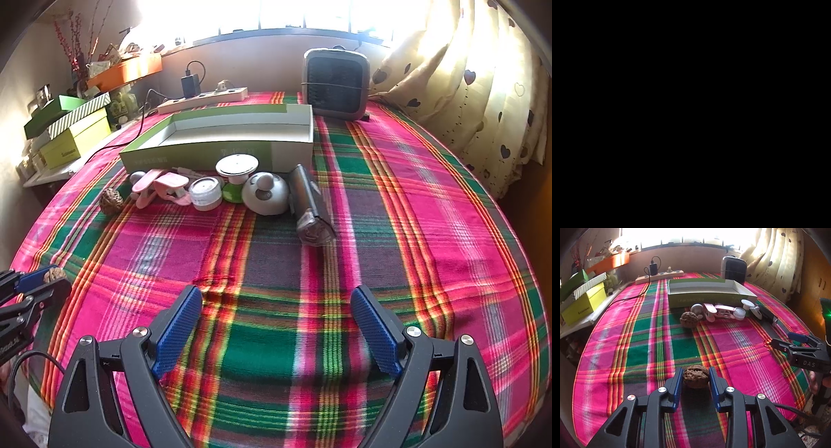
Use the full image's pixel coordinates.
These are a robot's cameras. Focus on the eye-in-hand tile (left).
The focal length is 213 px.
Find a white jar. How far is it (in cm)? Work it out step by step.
Location: (206, 195)
Edge pixels: (189, 197), (222, 190)
Apparent size = √((222 - 189)² + (197 - 190)²) = 34 px
Actual size ≈ 2.7 cm
Depth = focal length · actual size / apparent size = 213 · 2.7 / 34 = 16.9 cm
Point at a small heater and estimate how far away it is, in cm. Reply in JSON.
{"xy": [336, 84], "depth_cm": 27.8}
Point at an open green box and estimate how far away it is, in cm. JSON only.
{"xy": [221, 152], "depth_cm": 19.6}
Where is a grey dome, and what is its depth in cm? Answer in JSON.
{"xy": [264, 198], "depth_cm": 15.9}
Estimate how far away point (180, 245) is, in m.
0.150
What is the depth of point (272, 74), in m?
0.531
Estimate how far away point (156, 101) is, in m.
0.580
